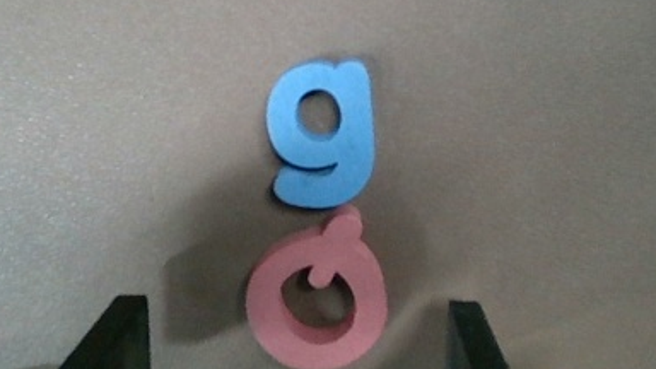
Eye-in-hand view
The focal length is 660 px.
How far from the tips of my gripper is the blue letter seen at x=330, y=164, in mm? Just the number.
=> 49
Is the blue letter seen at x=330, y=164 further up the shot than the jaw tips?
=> yes
